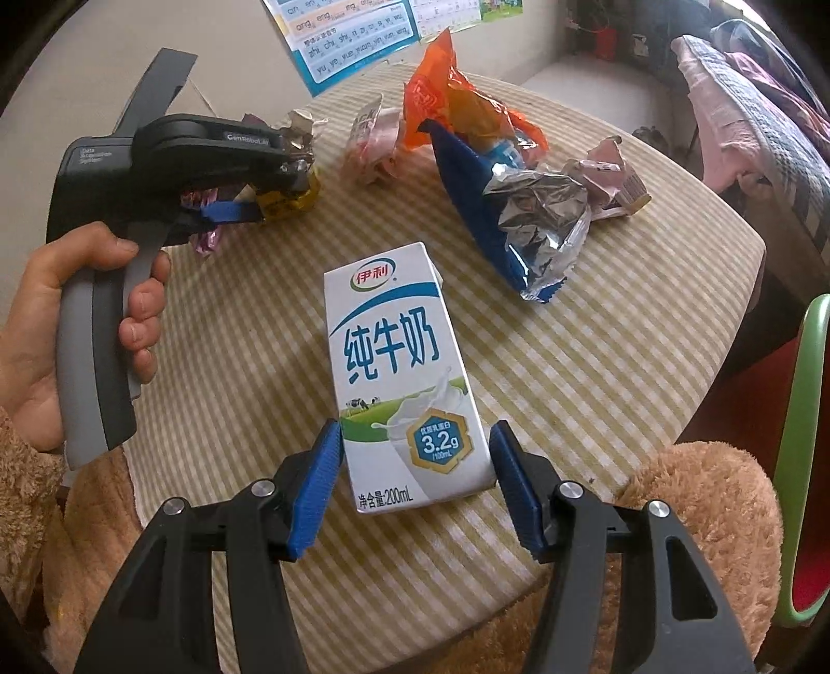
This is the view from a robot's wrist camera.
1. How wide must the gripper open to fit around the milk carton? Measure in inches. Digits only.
2.0
